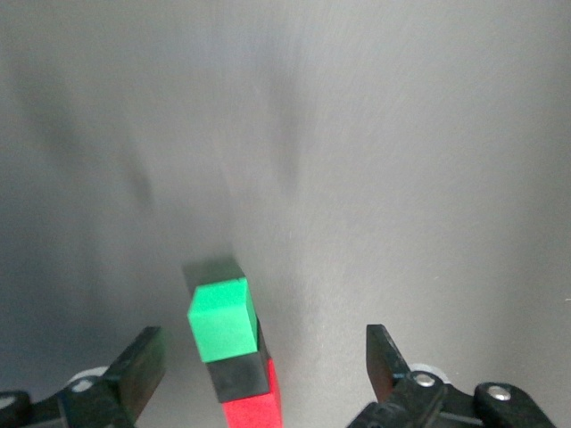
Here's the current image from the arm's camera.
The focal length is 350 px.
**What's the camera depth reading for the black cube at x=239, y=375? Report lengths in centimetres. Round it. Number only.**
22

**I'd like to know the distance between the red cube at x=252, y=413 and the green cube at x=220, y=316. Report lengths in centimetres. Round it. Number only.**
7

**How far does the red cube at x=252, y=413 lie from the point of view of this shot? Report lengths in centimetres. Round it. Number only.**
23

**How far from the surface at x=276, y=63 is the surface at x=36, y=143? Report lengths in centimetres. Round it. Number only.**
15

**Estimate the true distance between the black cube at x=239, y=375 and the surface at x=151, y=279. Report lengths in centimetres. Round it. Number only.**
9

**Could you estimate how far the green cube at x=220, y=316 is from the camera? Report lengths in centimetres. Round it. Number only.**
20

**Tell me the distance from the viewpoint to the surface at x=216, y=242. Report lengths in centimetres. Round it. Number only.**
24

